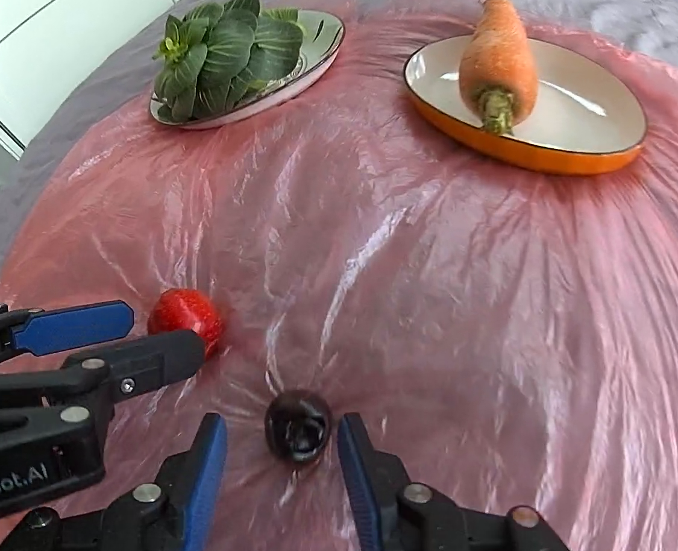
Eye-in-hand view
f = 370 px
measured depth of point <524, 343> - 12 cm
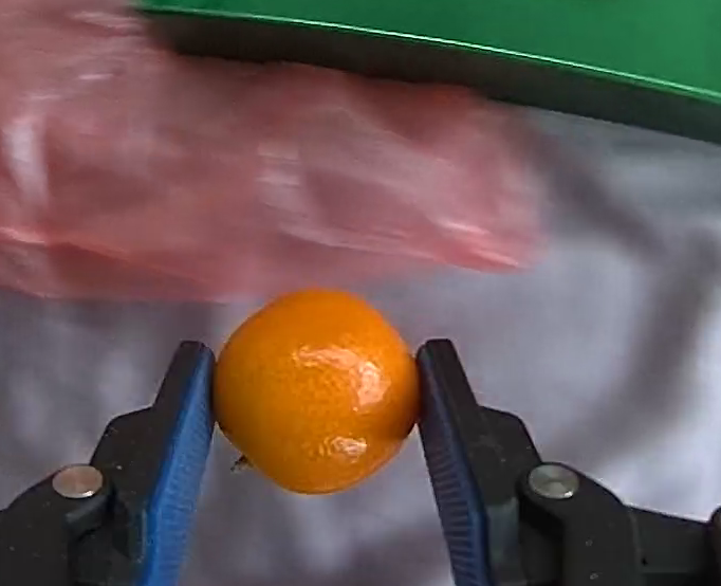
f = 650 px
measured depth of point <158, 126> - 18 cm
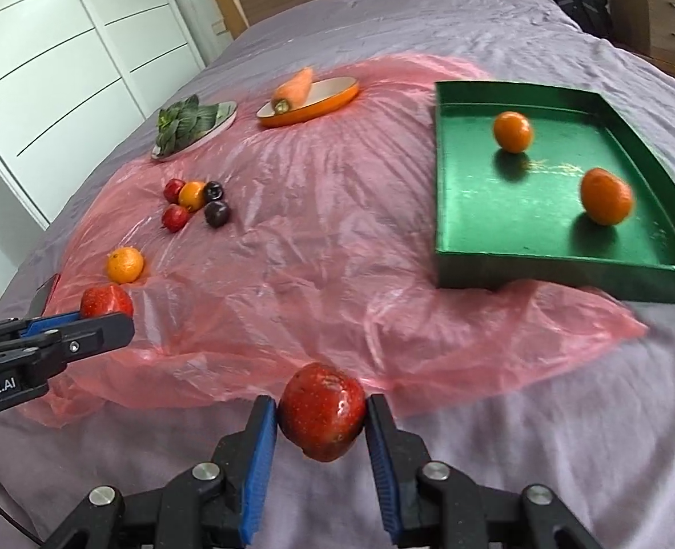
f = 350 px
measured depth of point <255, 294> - 24 cm
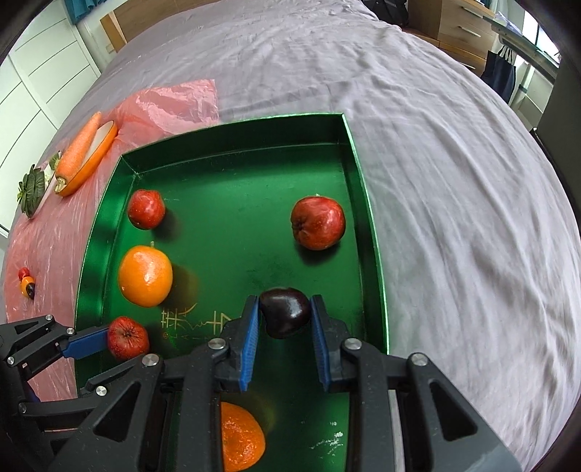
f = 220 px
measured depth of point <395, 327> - 11 cm
